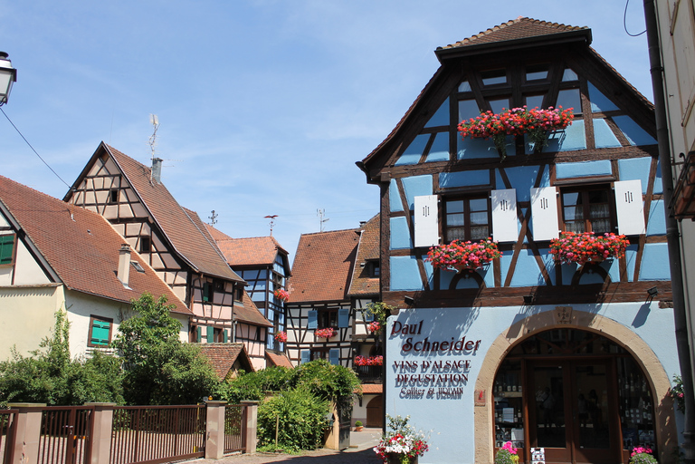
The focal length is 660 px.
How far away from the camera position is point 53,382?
1753cm

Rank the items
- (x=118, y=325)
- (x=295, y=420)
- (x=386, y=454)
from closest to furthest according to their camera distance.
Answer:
1. (x=386, y=454)
2. (x=295, y=420)
3. (x=118, y=325)

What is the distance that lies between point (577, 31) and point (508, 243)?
4.36 meters

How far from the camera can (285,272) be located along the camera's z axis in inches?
1508

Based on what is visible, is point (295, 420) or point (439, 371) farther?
point (295, 420)

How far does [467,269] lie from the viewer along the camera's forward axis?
12930 millimetres

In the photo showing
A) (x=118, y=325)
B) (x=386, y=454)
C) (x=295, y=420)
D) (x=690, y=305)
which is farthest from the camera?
(x=118, y=325)

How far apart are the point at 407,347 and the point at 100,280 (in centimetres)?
1312

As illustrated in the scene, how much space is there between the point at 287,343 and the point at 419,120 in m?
23.4

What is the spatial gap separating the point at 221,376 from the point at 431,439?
997 cm

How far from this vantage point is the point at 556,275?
12477 mm

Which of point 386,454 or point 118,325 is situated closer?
point 386,454

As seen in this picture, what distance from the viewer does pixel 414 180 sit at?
13.7 metres

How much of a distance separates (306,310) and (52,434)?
25.2 meters

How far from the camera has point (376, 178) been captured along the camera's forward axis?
14.1 meters

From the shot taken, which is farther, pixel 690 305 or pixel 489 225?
pixel 489 225

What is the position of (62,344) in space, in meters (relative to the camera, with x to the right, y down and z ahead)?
(-7.92, 3.14, 18.39)

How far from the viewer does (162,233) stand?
27.3 metres

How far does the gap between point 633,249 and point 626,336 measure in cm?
160

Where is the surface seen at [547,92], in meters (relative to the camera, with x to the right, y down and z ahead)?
(4.07, -2.83, 13.46)

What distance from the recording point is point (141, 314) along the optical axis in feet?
68.1

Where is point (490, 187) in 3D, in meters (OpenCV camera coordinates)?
(2.85, -0.89, 13.14)

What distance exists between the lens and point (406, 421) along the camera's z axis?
41.1 ft
